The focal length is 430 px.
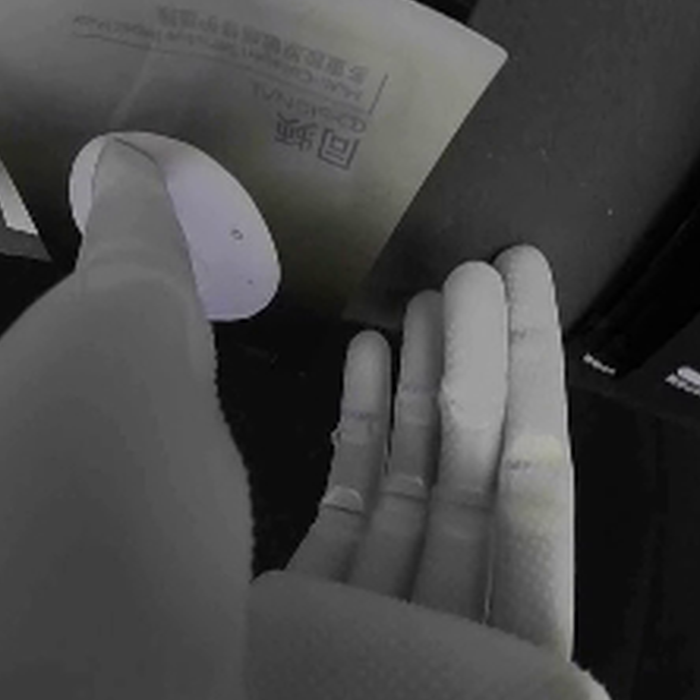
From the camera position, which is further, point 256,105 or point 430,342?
point 430,342

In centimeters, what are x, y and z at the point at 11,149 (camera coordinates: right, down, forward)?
(-10.7, -5.5, 10.5)

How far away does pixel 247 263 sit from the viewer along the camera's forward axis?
0.467 feet

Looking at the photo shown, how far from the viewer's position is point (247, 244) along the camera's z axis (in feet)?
0.439

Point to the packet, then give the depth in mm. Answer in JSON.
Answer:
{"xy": [212, 89], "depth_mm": 90}

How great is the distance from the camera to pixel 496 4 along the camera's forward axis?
0.079 m

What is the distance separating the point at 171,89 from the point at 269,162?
2.9 cm

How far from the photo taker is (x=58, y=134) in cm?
10.1

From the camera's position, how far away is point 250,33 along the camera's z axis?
0.255 feet

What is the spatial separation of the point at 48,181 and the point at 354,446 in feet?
0.424

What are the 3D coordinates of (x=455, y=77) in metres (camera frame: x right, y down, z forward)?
(0.023, -0.044, 0.082)

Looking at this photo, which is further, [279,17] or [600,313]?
[600,313]

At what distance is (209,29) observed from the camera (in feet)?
0.253

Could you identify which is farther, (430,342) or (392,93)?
(430,342)

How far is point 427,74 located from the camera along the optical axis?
82 mm

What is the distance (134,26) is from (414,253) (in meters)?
0.104

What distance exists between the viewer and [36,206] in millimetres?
130

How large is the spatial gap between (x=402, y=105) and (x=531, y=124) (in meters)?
0.037
